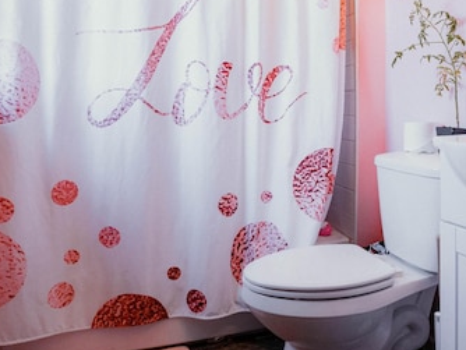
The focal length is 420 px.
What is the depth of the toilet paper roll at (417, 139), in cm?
139.4
